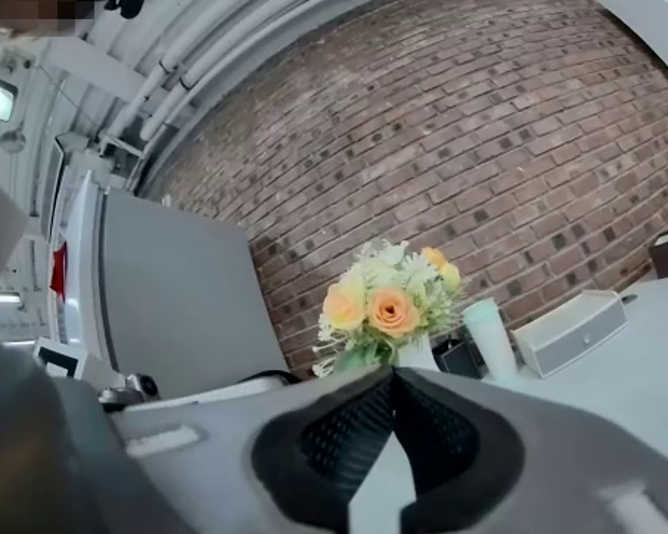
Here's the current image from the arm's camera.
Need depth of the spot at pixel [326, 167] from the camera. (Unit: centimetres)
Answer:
79.7 centimetres from the camera.
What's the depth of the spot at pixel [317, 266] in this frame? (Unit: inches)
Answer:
Roughly 31.2 inches from the viewpoint.
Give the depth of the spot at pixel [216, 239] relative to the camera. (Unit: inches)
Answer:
The spot at pixel [216, 239] sits about 28.5 inches away.
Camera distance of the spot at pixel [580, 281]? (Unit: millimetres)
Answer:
Roughly 395 millimetres from the viewpoint.
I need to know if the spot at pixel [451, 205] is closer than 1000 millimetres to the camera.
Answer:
yes
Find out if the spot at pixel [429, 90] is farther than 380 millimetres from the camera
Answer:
yes
